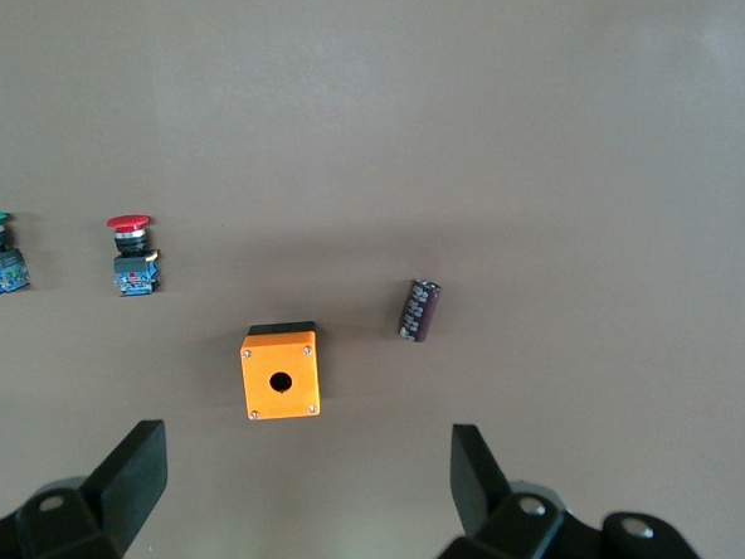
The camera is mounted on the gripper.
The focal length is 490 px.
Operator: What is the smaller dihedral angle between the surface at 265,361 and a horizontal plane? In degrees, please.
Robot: 1°
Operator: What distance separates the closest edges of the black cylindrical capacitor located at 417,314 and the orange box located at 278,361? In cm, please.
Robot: 8.9 cm
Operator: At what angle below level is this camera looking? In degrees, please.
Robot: 73°
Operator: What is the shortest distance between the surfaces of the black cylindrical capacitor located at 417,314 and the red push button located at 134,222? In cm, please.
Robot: 27.4 cm
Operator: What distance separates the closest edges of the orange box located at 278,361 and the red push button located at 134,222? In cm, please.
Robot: 14.7 cm
